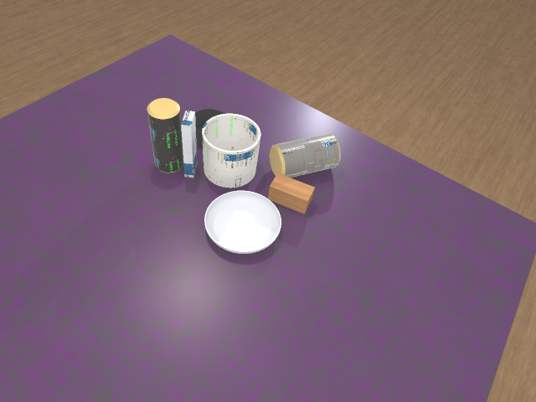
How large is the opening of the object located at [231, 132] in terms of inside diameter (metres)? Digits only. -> 0.094
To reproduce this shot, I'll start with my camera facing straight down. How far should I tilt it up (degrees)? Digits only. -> 40
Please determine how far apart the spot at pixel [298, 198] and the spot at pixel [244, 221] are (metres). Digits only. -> 0.101
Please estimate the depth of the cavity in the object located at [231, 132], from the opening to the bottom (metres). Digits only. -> 0.087
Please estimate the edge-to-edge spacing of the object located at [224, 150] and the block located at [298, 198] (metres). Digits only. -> 0.044
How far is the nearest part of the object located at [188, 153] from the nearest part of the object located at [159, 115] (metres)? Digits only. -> 0.008
